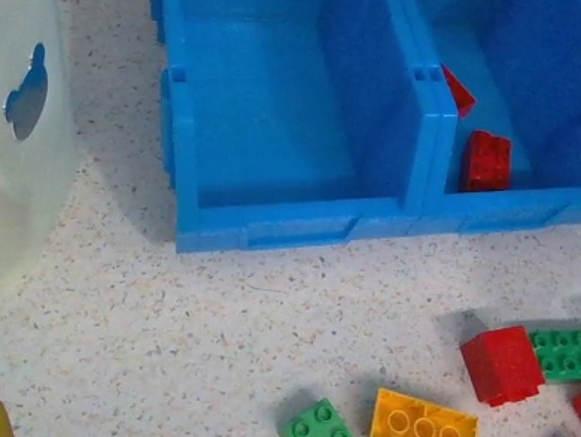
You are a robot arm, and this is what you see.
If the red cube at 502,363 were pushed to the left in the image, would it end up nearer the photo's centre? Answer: Yes.
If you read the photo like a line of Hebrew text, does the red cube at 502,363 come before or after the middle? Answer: Before.
